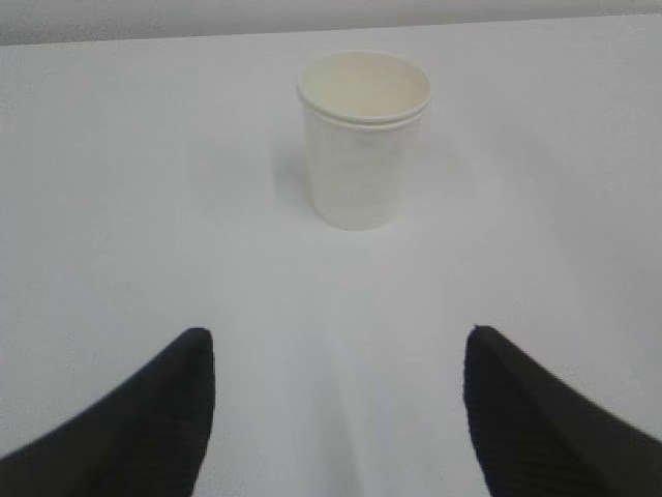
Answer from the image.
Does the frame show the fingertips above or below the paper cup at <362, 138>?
Below
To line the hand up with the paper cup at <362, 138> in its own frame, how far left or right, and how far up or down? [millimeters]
Right: 12 mm / up: 26 mm
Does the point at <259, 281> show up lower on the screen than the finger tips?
No
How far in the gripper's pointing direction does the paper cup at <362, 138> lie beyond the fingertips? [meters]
0.15 m
